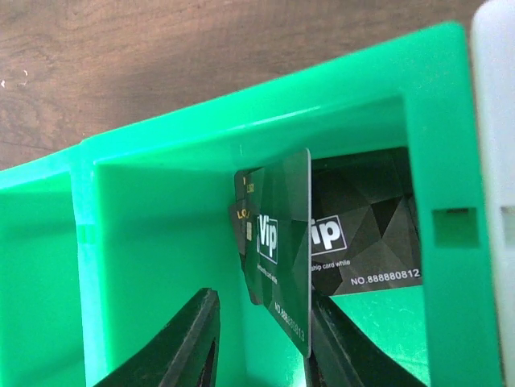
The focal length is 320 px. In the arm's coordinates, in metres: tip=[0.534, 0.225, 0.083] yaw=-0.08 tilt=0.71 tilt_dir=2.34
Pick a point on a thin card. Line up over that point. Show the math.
Thin card: at (278, 261)
Going straight down, the gripper lands at: (280, 296)
Offset right in the image ≈ -0.003 m
Offset up in the image ≈ 0.011 m
Image right, in the arm's axes = (cos(yaw), sin(yaw)) = (cos(-0.08), sin(-0.08)) = (0.997, -0.080)
Image up, in the arm's axes = (-sin(yaw), cos(yaw)) = (0.080, 0.997)
Move = offset right × image right + offset up × image up = -0.003 × (0.997, -0.080) + 0.011 × (0.080, 0.997) = (-0.002, 0.011) m
New position = tip + move = (0.534, 0.225) + (-0.002, 0.011) = (0.532, 0.236) m
Distance to move = √((-0.002)² + 0.011²) = 0.011 m
Already lined up (within 0.02 m)? 0.011 < 0.02, so yes
